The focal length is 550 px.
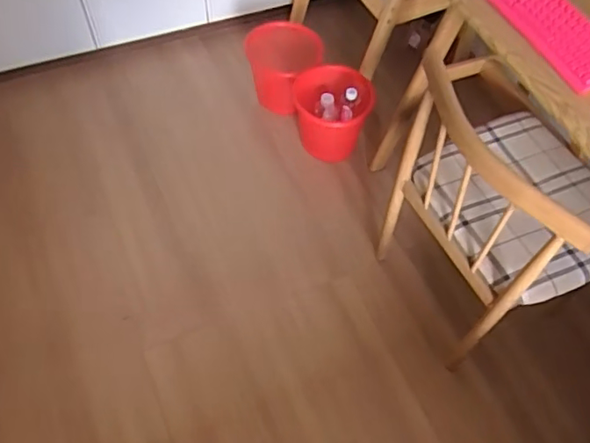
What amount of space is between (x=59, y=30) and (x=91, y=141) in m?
0.34

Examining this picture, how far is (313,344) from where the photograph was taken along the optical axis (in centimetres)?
147.8

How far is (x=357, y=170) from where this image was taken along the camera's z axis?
5.742ft

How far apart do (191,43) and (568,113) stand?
118.9 cm

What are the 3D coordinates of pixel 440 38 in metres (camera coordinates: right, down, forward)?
(0.347, -0.432, 1.315)

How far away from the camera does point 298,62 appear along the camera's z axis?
162.3 cm

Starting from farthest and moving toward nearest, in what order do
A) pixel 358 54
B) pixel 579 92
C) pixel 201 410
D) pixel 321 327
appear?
1. pixel 358 54
2. pixel 321 327
3. pixel 201 410
4. pixel 579 92

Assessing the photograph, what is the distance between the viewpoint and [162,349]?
4.536 feet

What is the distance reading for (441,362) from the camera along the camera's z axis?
142.3 cm

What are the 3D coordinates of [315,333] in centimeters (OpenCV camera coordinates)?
(5.8, 30.7, 148.3)

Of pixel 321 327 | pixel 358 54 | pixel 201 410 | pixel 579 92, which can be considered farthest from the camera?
pixel 358 54

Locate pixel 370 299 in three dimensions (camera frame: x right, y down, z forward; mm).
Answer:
(211, 216, 1499)

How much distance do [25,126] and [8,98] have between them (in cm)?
10.7

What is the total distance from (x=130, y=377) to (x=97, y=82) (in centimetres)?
91.6

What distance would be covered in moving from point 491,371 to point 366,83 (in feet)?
2.81

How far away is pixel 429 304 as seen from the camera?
4.910ft

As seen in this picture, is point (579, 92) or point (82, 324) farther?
point (82, 324)

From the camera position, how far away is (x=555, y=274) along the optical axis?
43.18 inches

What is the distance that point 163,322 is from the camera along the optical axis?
4.668ft

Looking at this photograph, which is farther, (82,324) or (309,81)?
(309,81)

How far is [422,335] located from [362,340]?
165 mm

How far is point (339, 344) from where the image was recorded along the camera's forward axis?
147.4 centimetres

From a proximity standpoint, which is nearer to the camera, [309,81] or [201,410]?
[201,410]
